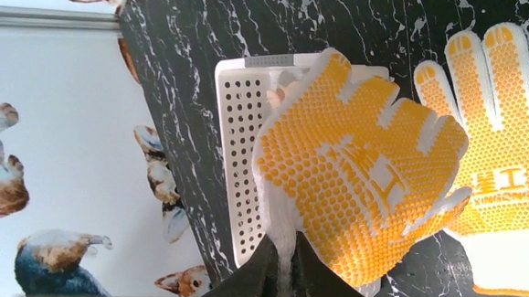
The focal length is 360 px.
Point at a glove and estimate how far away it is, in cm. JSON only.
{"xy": [518, 164], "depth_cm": 29.6}
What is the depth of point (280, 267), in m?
0.117
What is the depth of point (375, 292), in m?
0.442
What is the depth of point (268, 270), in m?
0.101
